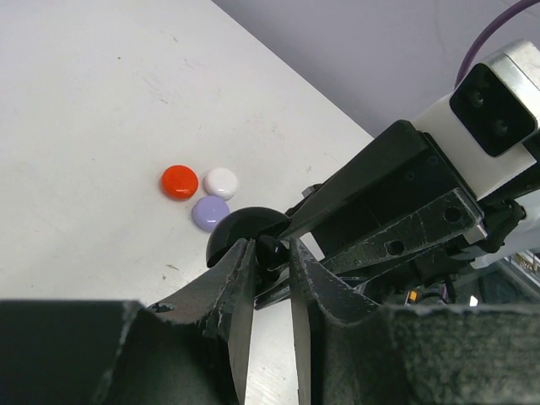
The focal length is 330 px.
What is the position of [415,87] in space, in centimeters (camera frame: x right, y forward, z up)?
(28.1, 63.6, 23.0)

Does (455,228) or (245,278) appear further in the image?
(455,228)

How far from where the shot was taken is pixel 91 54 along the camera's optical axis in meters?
0.492

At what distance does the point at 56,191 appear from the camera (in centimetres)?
38.6

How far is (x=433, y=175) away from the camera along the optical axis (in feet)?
0.595

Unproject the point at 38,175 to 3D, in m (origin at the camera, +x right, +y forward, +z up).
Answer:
(-0.273, 0.385, 0.035)

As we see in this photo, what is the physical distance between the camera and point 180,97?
53.0cm

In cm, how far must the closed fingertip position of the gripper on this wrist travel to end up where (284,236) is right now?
2.8

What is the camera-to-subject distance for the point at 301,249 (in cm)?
12.6

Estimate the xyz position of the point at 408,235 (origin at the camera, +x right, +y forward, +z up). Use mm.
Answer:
(73, 174, -16)

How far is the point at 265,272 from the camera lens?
0.156 m

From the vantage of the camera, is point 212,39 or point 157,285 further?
point 212,39

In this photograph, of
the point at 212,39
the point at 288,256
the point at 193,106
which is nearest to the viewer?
the point at 288,256

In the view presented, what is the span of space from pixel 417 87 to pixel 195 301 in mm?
682

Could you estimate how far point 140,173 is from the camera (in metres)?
0.441

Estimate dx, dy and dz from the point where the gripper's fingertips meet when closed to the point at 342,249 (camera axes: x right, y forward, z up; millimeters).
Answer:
(39, 30, -6)

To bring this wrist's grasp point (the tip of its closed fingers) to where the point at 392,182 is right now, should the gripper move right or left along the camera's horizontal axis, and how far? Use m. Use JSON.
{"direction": "right", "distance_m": 0.072}

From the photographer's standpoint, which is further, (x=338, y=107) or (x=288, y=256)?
(x=338, y=107)

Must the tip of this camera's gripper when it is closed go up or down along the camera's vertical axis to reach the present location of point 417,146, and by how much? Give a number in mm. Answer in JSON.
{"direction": "up", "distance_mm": 50}

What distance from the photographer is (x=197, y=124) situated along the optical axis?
1.701 feet

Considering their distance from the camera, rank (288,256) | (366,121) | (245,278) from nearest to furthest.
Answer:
(245,278) → (288,256) → (366,121)

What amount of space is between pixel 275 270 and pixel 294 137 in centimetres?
47.1

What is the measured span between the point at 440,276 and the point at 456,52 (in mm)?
395

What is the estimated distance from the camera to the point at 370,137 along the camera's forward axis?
2.297ft

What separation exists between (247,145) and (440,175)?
395 mm

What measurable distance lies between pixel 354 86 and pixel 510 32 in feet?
0.880

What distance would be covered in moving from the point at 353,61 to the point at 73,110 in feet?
1.676
